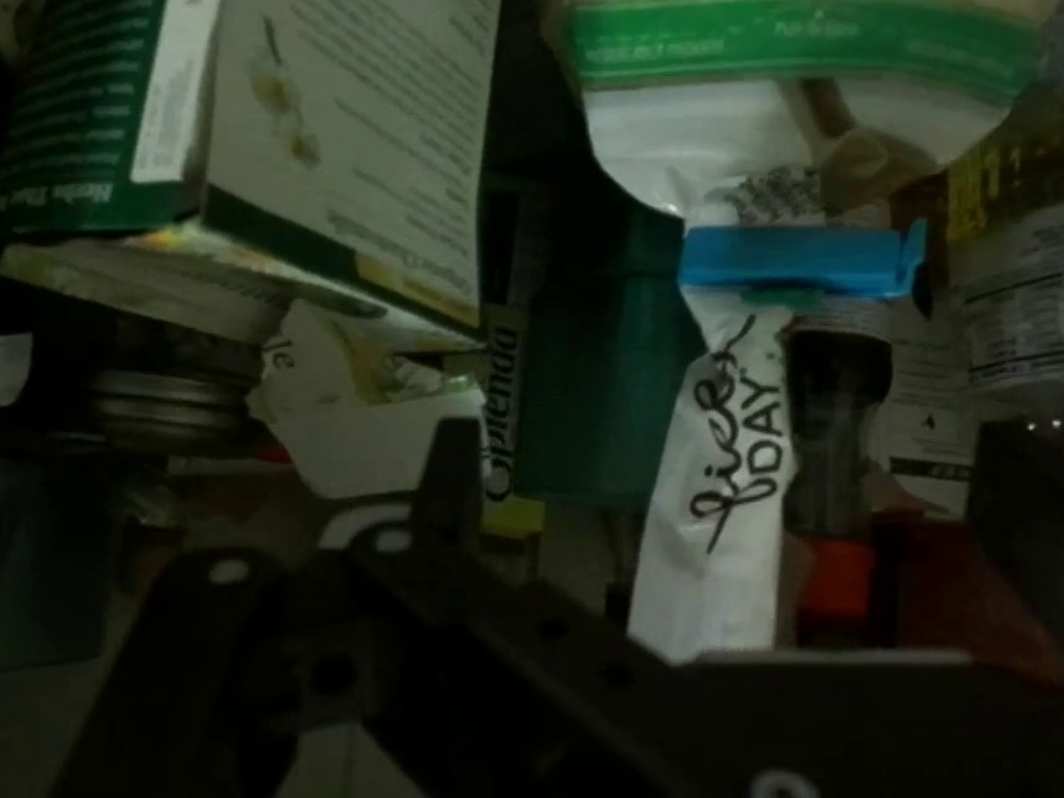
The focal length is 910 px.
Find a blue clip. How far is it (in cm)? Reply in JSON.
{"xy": [840, 260], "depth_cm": 21.3}
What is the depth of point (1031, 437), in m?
0.15
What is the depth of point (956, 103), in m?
0.21
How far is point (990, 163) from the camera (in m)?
0.30
